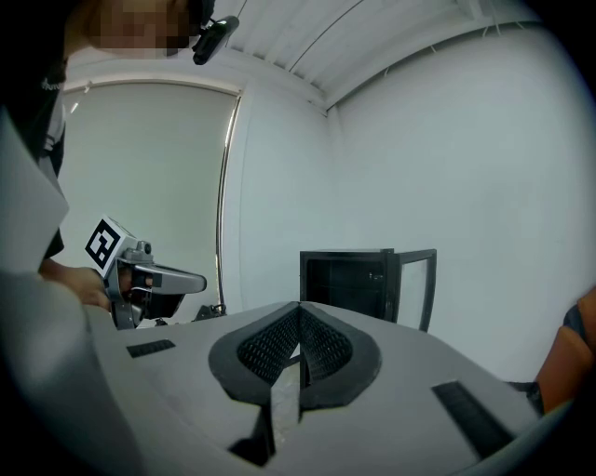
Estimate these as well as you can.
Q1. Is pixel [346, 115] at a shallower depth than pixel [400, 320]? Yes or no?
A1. No

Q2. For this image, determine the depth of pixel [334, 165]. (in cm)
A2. 140.0

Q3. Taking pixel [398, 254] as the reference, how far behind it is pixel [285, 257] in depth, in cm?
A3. 62.3

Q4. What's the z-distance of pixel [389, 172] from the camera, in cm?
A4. 100.9

